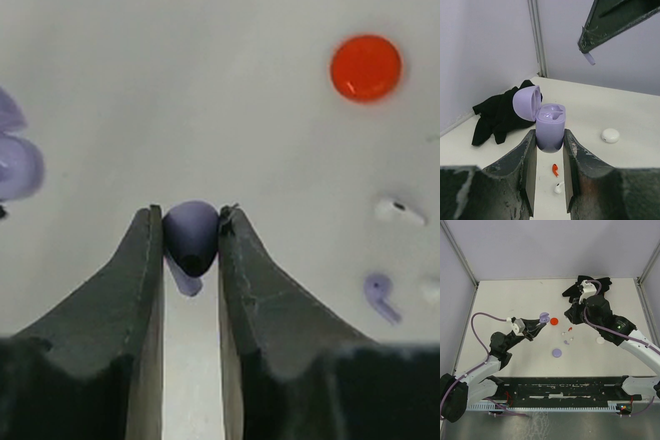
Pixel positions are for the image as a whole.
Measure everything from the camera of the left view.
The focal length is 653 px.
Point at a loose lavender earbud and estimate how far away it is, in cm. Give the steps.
Pixel: (382, 297)
Edge pixels: (374, 272), (386, 320)
Size in pixels = sqrt((386 - 374)^2 + (320 - 272)^2) = 49 px
True size: about 3.1 cm
Depth = focal length * true size / size in pixels = 653 * 3.1 / 49 = 41.3 cm
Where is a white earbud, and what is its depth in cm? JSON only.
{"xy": [397, 210], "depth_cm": 42.5}
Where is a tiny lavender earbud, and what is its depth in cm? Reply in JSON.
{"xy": [190, 239], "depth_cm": 13.7}
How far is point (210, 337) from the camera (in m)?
0.454
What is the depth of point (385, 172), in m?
0.442
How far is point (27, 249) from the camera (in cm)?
52.2
